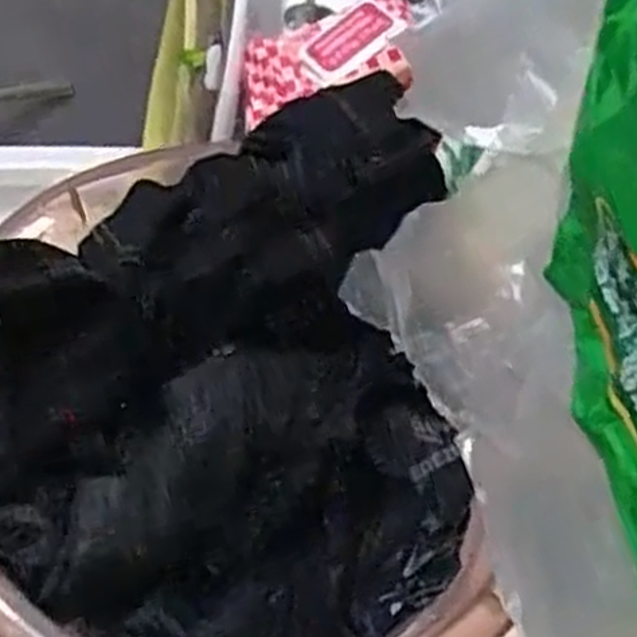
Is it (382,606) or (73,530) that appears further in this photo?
(382,606)

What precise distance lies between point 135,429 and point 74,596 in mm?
82

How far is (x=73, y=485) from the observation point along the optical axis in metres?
0.462

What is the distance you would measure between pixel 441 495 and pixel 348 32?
467 mm

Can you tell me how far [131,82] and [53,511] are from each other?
1.384 metres

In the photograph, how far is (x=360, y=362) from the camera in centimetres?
55.1

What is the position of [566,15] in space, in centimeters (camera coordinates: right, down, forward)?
(7.6, -9.3, 30.0)

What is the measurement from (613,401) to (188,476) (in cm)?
27.6

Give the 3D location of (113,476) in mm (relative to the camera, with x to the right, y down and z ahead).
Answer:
(-98, 76, 471)

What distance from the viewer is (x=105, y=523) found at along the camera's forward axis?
46.5 centimetres

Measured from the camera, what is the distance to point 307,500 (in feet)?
1.731

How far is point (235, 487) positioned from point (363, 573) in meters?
0.095

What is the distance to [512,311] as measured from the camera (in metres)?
0.342

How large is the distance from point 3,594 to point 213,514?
10.6 centimetres

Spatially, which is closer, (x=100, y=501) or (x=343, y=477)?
(x=100, y=501)

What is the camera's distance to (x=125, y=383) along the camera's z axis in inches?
18.85

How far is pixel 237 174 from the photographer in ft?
1.815

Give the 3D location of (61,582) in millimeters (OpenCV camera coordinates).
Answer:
(-118, 121, 451)

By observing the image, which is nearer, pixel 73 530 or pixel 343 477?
pixel 73 530

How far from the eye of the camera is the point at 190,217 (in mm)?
538

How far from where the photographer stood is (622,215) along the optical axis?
25.4 centimetres
